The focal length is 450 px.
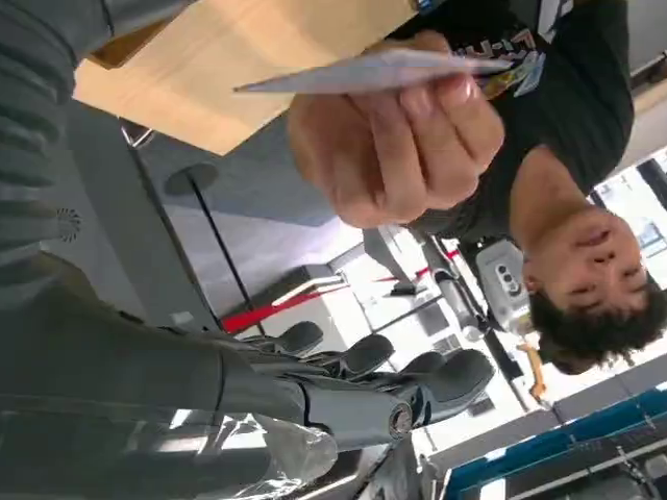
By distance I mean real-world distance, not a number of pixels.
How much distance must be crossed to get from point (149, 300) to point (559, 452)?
334.7cm

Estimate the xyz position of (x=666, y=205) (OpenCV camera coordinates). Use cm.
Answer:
(320.8, -42.8, 414.6)

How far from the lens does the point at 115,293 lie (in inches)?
43.52

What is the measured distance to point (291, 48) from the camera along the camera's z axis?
1.951ft

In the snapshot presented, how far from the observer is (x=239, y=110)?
0.663 metres

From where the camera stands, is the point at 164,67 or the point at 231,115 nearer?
the point at 164,67

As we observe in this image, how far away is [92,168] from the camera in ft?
3.889

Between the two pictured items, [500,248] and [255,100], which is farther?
[500,248]

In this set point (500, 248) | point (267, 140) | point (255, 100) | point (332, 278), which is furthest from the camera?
point (332, 278)

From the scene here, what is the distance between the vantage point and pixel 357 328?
5607 millimetres

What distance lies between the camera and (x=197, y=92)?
1.915ft

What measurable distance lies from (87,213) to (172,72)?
74.7 cm

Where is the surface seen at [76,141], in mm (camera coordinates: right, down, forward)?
(-650, -277, 1175)

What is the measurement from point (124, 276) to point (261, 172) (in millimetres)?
1622

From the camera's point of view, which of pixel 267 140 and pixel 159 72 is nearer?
pixel 159 72

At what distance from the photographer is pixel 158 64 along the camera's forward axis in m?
0.512

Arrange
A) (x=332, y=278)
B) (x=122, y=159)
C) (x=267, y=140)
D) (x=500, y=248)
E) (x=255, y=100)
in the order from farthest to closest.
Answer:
1. (x=332, y=278)
2. (x=267, y=140)
3. (x=500, y=248)
4. (x=122, y=159)
5. (x=255, y=100)

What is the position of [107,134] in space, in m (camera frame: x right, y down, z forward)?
(-0.622, -0.319, 1.278)

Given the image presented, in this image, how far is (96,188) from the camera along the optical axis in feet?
3.843

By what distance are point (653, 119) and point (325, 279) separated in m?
3.891

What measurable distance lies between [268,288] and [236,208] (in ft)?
8.437

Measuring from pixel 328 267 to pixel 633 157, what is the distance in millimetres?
3966

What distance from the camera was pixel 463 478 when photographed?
11.809 feet
